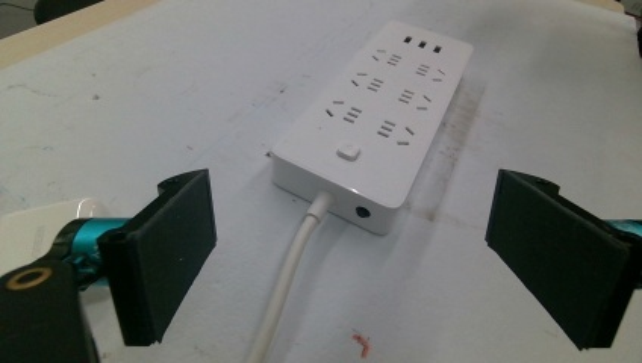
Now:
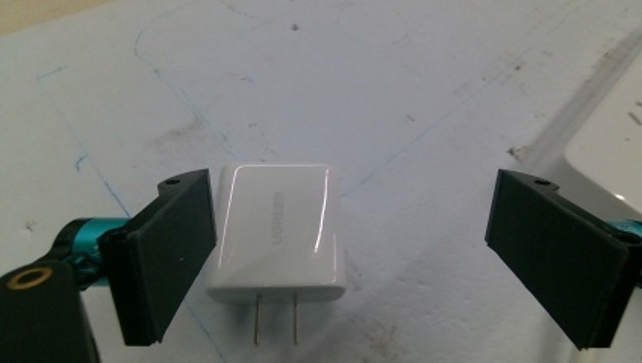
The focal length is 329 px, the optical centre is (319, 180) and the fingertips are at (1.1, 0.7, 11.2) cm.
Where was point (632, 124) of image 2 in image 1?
[326, 117]
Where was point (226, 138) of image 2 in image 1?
[25, 199]
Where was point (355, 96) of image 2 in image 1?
[144, 141]
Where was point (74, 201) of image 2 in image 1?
out of view
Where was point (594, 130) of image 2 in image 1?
[296, 127]
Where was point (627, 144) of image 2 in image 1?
[320, 131]
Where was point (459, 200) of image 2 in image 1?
[222, 198]
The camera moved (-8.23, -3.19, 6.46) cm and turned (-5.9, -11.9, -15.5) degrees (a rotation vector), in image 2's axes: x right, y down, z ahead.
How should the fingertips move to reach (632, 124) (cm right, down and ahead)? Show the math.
Same point in image 1: (326, 117)
Lens distortion: small
With the camera's turn undone = (326, 117) rotated by (5.9, 11.9, 15.5) degrees = (419, 93)
Shift in x = 419 - 632 = -213 px
Pixels from centre = 419 - 319 = 100 px
Depth = (focal length * move right - pixels from centre * move ahead) / shift = (329 * (-8.23) - 100 * 6.46) / (-213) = (-2707.67 - 646) / (-213) = -3353.67 / (-213) = 15.7 cm
Right of the camera ≈ 15.1 cm
Down from the camera ≈ -2.7 cm
From the fingertips = (right, down, depth) - fingertips = (15.1, -2.7, 15.7) - (1.1, 0.7, 11.2) = (14.0, -3.4, 4.5) cm
Between the fingers? no
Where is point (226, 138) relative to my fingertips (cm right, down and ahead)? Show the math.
Same point in image 1: (25, 199)
Lens distortion: small
With the camera's turn undone = (25, 199) rotated by (5.9, 11.9, 15.5) degrees = (136, 105)
Shift in x = 136 - 226 = -90 px
Pixels from centre = 136 - 319 = -183 px
Depth = (focal length * move right - pixels from centre * move ahead) / shift = (329 * (-8.23) - (-183) * 6.46) / (-90) = (-2707.67 - (-1182.18)) / (-90) = -1525.49 / (-90) = 16.9 cm
Right of the camera = (x - centre x) * depth / focal length = (226 - 319) * 16.9 / 329 = -4.8 cm
Down from the camera = (y - centre y) * depth / focal length = (138 - 180) * 16.9 / 329 = -2.2 cm
From the fingertips = (right, down, depth) - fingertips = (-4.8, -2.2, 16.9) - (1.1, 0.7, 11.2) = (-5.9, -2.9, 5.7) cm
Between the fingers? no
